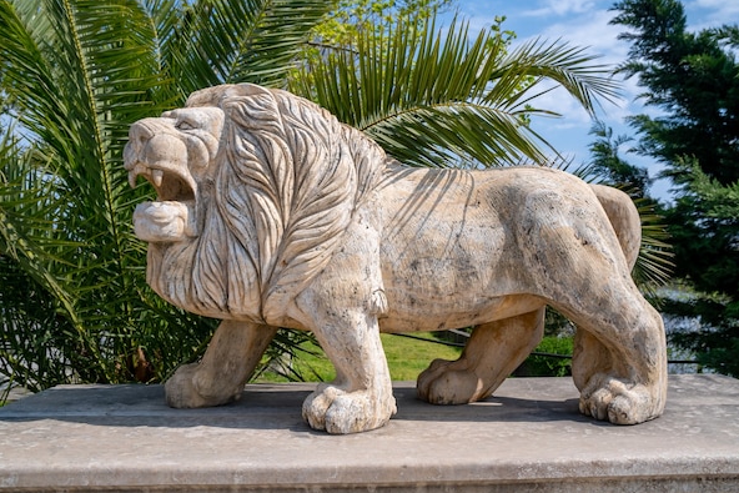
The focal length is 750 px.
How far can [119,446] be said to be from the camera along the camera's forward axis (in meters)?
2.19

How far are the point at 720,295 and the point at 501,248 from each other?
438 centimetres

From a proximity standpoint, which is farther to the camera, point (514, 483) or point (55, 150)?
point (55, 150)

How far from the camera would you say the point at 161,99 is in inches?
157

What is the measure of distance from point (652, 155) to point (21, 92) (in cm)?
508

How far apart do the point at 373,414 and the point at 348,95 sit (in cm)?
162

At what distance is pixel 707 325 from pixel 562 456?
4707 mm

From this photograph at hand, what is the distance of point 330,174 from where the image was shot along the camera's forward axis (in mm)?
2499

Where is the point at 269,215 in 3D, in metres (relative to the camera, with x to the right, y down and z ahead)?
(-0.32, -0.10, 2.41)

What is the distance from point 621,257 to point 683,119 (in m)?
4.44

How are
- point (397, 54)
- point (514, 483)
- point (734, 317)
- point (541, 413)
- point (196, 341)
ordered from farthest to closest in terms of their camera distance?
point (734, 317) > point (196, 341) > point (397, 54) > point (541, 413) > point (514, 483)

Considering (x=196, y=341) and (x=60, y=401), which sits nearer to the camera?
(x=60, y=401)

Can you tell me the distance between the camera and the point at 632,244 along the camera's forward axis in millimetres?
2826

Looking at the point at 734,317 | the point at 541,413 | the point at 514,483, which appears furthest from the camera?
the point at 734,317

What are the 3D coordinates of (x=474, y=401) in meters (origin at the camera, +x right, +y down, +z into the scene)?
(0.40, 0.59, 2.89)

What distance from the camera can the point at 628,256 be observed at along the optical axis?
284 centimetres

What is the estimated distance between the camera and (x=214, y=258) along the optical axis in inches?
95.8

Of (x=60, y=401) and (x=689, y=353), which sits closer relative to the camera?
(x=60, y=401)

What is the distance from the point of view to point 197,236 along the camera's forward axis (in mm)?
2472

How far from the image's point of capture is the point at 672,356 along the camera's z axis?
667 cm

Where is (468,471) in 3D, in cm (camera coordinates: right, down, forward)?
(26, 60, 201)

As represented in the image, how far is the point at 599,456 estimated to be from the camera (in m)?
2.10

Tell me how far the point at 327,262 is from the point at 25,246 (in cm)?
148
